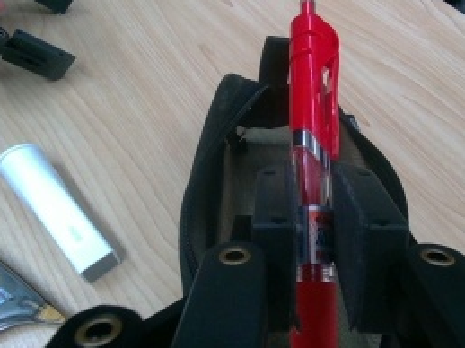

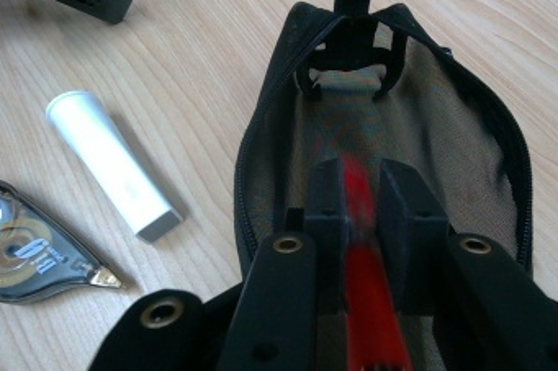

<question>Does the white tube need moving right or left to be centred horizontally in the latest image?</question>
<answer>right</answer>
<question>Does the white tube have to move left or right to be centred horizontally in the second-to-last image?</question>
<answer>right</answer>
